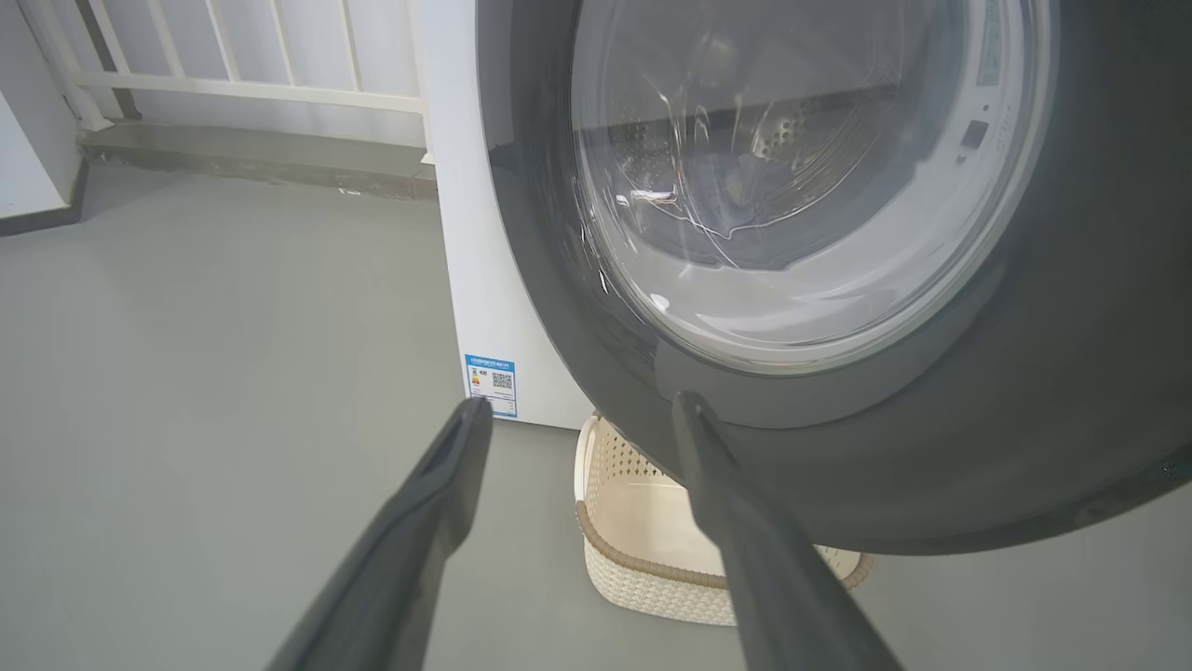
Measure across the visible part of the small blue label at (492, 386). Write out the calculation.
Actual span ≈ 6.0 cm
Edges: (467, 386), (515, 386)
Span in the image = 515 − 467 = 48 px
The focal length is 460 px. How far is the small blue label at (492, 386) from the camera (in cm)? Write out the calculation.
Depth = focal length × actual span / span in the image = 460 × 6.0 / 48 = 57.5 cm
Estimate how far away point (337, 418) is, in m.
0.607
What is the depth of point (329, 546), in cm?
46.8
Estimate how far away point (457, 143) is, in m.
0.388
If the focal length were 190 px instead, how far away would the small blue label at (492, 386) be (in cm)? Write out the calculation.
Depth = focal length × actual span / span in the image = 190 × 6.0 / 48 = 23.8 cm
